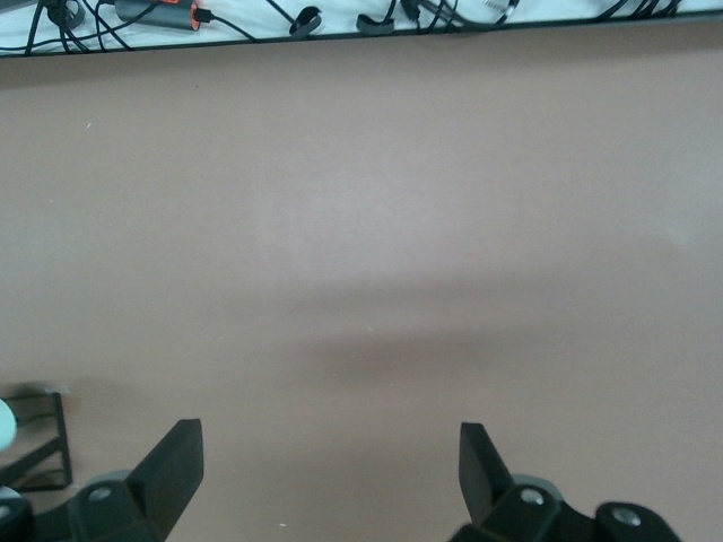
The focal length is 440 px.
Operator: Find the depth of point (562, 445).
a. 114.9 centimeters
b. 58.5 centimeters
c. 442.4 centimeters
d. 225.4 centimeters
Robot: b. 58.5 centimeters
Operator: Estimate how far point (562, 445) lies from point (451, 62) in the physical scene.
a. 32.6 centimeters
b. 52.4 centimeters
Robot: b. 52.4 centimeters
Operator: Point (451, 62) is how far from the camera?
a. 55.0 centimeters
b. 202.4 centimeters
c. 131.1 centimeters
d. 85.0 centimeters
Robot: a. 55.0 centimeters
Operator: Work out how far point (589, 402) is from the camera's viewpoint.
a. 58.0 centimeters
b. 127.6 centimeters
Robot: a. 58.0 centimeters
Operator: Find the depth of point (627, 208).
a. 56.1 centimeters
b. 35.7 centimeters
Robot: a. 56.1 centimeters
